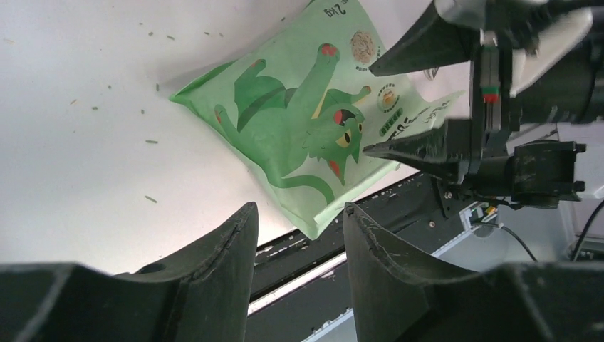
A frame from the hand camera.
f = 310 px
Give me the depth of point (x=434, y=154). Roughly 18.4 cm.
Point (x=142, y=95) to point (x=33, y=231), how far? Roughly 14.6 cm.
which is deeper point (x=359, y=49) or point (x=33, y=231) Point (x=359, y=49).
Any idea how far point (x=434, y=154) is from point (x=236, y=239)? Roughly 13.7 cm.
Which one is farther, camera-wise: point (x=130, y=326) or point (x=142, y=95)? Point (x=142, y=95).
How far into the scene is point (x=176, y=80), counting from the camera? Roughly 30.5 cm.
